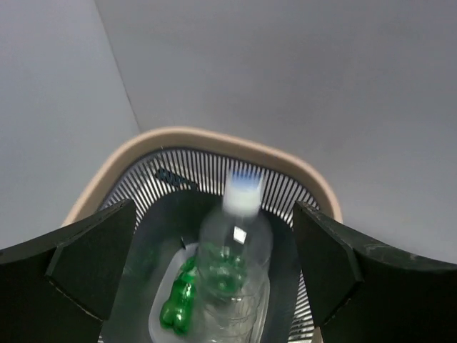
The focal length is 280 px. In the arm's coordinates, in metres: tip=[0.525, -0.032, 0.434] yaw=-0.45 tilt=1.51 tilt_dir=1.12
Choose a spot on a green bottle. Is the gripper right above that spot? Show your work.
Green bottle: pixel (176, 309)
Where the gripper would land: (209, 300)
Offset right in the image ~ -0.042 m
Offset up in the image ~ -0.005 m
Image right, in the arm's axes = (cos(yaw), sin(yaw)) = (cos(-0.45), sin(-0.45)) = (0.900, -0.435)
Image up, in the arm's axes = (-sin(yaw), cos(yaw)) = (0.435, 0.900)
Move = offset right * image right + offset up * image up = -0.042 * (0.900, -0.435) + (-0.005) * (0.435, 0.900) = (-0.040, 0.014) m
Target = tip + move = (0.525, -0.032) + (-0.040, 0.014) = (0.485, -0.018) m
Length of the move = sqrt((-0.040)**2 + 0.014**2) = 0.042 m
Lined up (within 0.02 m)? 0.042 >= 0.02, so no
